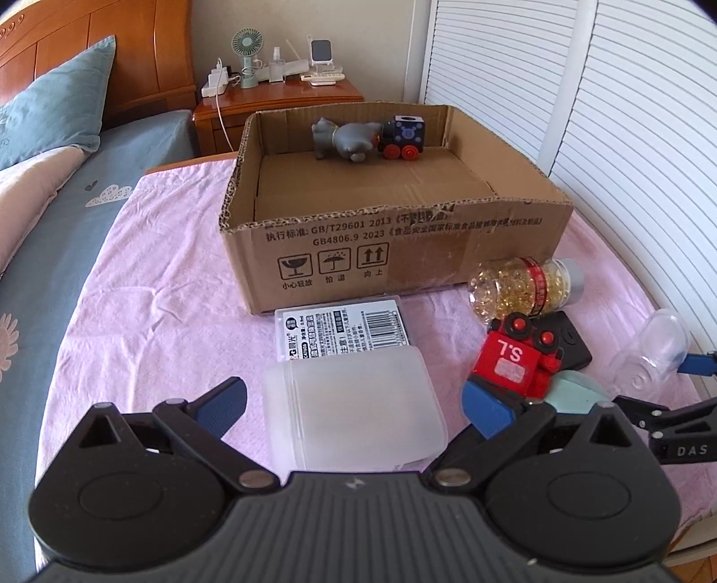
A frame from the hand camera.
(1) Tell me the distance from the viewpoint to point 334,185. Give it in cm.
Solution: I'd estimate 32.3 cm.
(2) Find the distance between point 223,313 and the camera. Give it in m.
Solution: Roughly 0.232 m from the viewpoint.
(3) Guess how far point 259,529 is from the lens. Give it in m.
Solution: I'd say 0.045 m.
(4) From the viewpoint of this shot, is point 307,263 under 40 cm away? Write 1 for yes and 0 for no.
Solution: 1
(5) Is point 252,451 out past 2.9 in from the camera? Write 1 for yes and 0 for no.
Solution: 1
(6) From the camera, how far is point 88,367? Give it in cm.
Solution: The depth is 19.3 cm.
